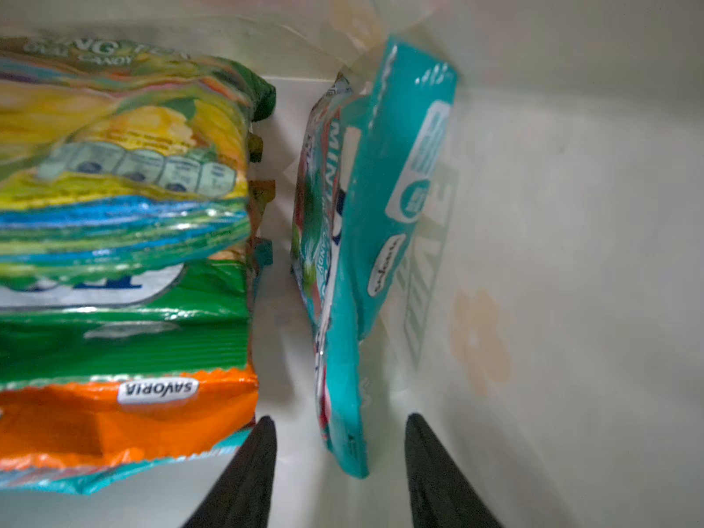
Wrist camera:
| range to the surface at column 77, row 214 | 73 mm |
| viewer distance to the surface at column 259, row 457 | 75 mm |
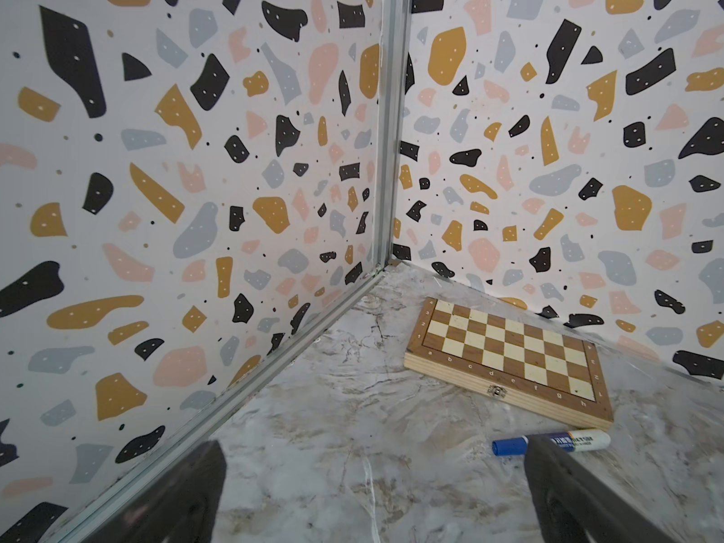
| range to the blue-and-white marker @ column 585, row 441 | 304 mm |
| viewer distance to the wooden chessboard @ column 507, row 357 | 378 mm |
